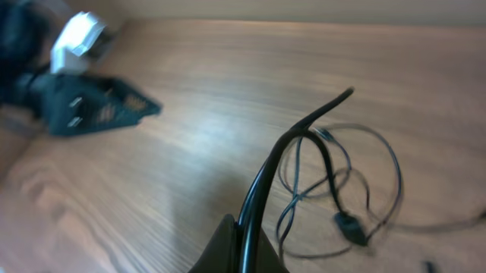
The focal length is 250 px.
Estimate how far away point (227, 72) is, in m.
0.59
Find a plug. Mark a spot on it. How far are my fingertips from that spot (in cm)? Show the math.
Where the fingertips would meet: at (239, 226), depth ≈ 9.5 cm
Plug: at (348, 223), depth ≈ 35.5 cm
Forward = object depth - fingertip depth = 35.5 - 9.5 = 26.0 cm
Right of the fingertips ≈ 15.6 cm
Down from the fingertips ≈ 9.2 cm
Straight-line distance = sqrt(forward^2 + right^2 + down^2) = sqrt(26.0^2 + 15.6^2 + 9.2^2) = 31.7 cm
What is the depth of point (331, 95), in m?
0.46
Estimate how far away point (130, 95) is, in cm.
35.6
